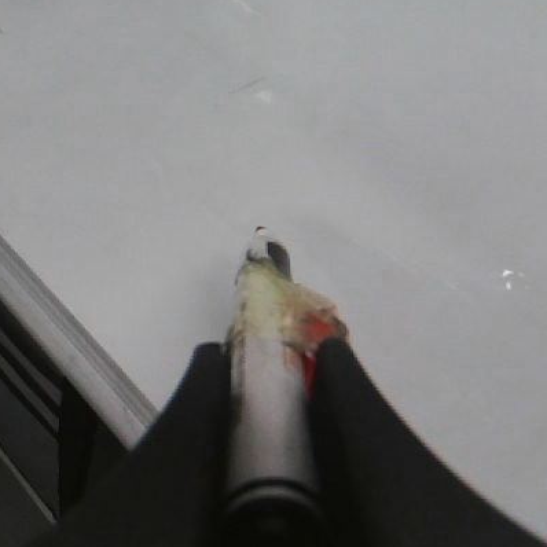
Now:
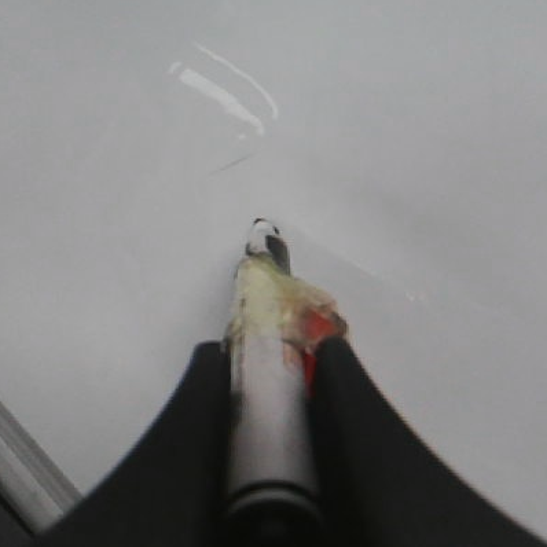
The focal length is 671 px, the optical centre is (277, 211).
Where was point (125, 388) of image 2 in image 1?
[156, 279]
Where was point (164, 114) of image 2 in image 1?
[194, 54]
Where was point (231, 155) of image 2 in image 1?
[250, 90]
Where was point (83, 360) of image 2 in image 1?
[121, 256]
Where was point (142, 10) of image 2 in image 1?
out of view
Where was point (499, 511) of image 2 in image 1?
on the gripper
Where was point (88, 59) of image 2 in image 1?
[129, 6]
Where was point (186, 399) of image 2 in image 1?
on the gripper
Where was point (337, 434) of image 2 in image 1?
on the gripper
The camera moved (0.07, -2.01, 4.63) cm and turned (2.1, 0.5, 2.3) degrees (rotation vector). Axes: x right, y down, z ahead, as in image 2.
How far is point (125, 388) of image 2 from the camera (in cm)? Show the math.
Match in image 1: (156, 279)
Lens distortion: small
Corrected for the turn = (156, 279) rotated by (-2.1, -0.5, -2.3) degrees = (153, 309)
Parallax in y = 309 - 388 = -79 px
Pixels from centre = 309 - 211 = 98 px
Depth = (focal length * move down - pixels from centre * move ahead) / parallax = (671 * (-2.01) - 98 * 4.63) / (-79) = (-1348.71 - 453.74) / (-79) = -1802.45 / (-79) = 22.8 cm
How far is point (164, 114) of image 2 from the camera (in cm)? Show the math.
Match in image 1: (194, 54)
Lens distortion: small
Corrected for the turn = (194, 54) rotated by (-2.1, -0.5, -2.3) degrees = (183, 83)
Parallax in y = 83 - 114 = -31 px
Pixels from centre = 83 - 211 = -128 px
Depth = (focal length * move down - pixels from centre * move ahead) / parallax = (671 * (-2.01) - (-128) * 4.63) / (-31) = (-1348.71 - (-592.64)) / (-31) = -756.07 / (-31) = 24.4 cm
